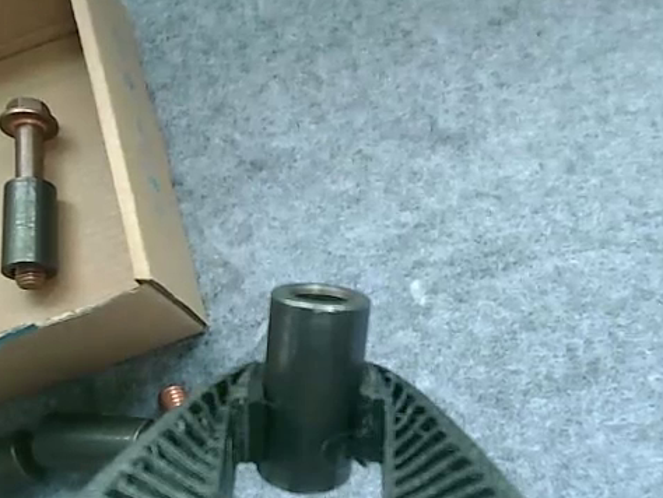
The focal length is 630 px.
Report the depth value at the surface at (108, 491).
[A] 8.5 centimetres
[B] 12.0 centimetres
A
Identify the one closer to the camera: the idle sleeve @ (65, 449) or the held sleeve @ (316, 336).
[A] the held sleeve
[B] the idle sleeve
A
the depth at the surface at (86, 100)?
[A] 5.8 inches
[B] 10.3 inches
B
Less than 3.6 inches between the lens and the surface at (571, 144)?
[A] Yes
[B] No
B
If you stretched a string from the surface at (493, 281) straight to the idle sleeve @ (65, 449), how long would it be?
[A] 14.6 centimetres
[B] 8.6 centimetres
A
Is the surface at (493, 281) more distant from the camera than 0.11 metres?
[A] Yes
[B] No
A
